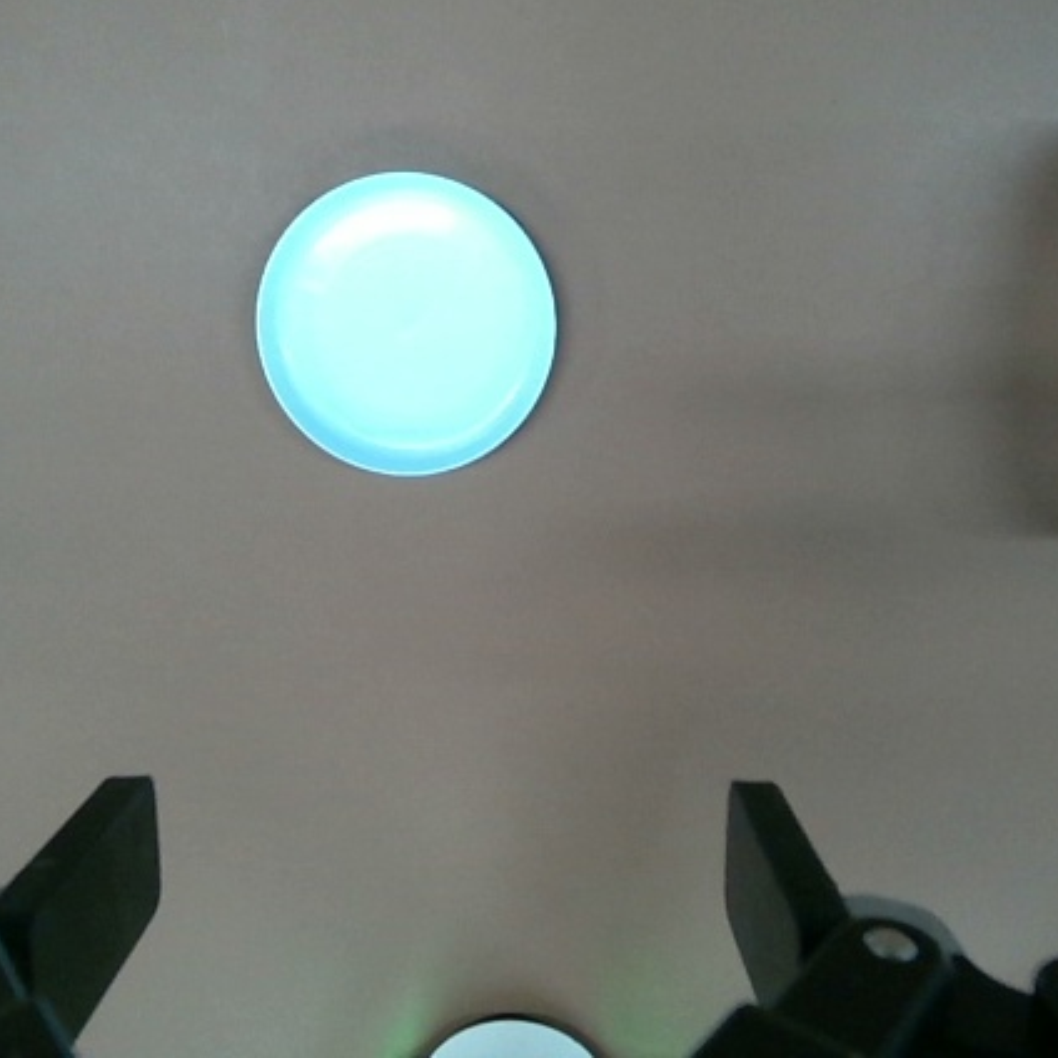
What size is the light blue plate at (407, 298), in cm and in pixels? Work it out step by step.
Physical span ≈ 18.5 cm
Edges: (406, 173), (406, 475)
Apparent span = 475 - 173 = 302 px
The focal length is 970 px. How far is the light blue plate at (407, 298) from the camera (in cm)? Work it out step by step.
Depth = focal length * physical span / apparent span = 970 * 18.5 / 302 = 59.4 cm
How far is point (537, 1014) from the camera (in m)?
0.72
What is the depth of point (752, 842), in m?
0.14
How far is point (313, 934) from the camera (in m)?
0.71
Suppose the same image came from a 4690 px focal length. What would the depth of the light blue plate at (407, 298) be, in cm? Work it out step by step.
Depth = focal length * physical span / apparent span = 4690 * 18.5 / 302 = 287.3 cm
